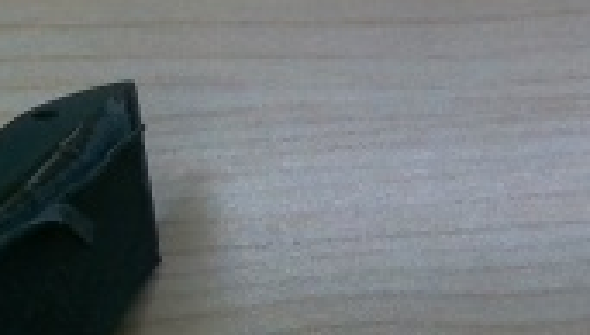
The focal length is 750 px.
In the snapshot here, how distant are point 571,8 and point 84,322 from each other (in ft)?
0.256

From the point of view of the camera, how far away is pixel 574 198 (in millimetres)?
99

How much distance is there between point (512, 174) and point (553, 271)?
0.57 inches

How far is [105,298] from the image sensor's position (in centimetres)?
8.5

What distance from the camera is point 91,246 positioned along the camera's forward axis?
8.0cm

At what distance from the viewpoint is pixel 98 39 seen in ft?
0.400

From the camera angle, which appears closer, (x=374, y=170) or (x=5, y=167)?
(x=5, y=167)

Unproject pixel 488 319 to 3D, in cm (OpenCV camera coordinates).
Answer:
(2.5, 2.0, 9.6)

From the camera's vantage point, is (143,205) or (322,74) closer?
(143,205)

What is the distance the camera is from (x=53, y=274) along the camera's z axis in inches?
3.00

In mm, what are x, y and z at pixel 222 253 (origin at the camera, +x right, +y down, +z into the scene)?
(-9, 11, 107)

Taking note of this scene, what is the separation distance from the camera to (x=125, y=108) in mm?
87

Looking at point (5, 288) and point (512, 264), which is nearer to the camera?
point (5, 288)

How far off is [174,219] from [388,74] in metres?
0.036

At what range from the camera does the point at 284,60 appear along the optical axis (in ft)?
0.376

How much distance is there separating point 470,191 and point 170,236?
0.042 meters

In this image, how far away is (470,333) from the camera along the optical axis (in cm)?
9.6

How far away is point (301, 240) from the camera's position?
0.105 m

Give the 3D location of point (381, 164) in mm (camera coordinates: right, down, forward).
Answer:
(12, -1, 106)

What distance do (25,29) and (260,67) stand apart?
0.126 ft
